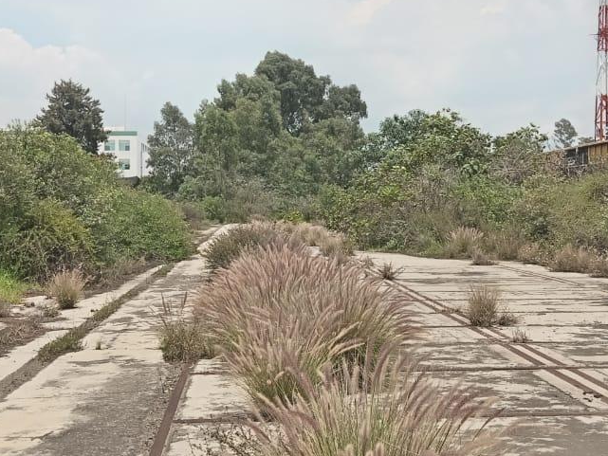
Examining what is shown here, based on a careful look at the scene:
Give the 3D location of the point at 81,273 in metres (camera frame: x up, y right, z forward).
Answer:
(-0.80, -3.93, 14.53)

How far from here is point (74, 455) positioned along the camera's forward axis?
4968mm

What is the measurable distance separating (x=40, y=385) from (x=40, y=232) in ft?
27.6

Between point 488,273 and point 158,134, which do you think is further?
point 158,134

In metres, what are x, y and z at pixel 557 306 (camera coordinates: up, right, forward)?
(-1.15, 3.73, 12.06)

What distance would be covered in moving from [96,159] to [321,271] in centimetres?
1233

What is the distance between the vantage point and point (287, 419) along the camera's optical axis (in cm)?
346

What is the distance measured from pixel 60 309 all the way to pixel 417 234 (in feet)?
54.8

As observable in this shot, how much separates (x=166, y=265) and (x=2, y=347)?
1238 cm

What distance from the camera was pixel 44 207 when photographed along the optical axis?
50.3 feet

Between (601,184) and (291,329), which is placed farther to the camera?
(601,184)

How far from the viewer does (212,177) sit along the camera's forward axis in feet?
182

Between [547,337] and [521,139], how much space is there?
24.5 meters

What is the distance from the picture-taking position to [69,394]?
21.9 feet

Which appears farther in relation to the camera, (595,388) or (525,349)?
(525,349)

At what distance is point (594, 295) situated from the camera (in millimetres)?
13588

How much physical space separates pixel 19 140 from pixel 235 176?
38.7 m

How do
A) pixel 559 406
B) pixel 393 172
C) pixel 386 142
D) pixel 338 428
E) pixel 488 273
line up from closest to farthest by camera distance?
pixel 338 428, pixel 559 406, pixel 488 273, pixel 393 172, pixel 386 142

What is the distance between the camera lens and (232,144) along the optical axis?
5511 cm

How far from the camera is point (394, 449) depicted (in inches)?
128

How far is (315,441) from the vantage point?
3.32m

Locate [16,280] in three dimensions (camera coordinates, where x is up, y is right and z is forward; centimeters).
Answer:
(-92, -513, 1473)

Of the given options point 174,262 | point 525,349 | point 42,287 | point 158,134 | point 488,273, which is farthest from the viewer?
point 158,134
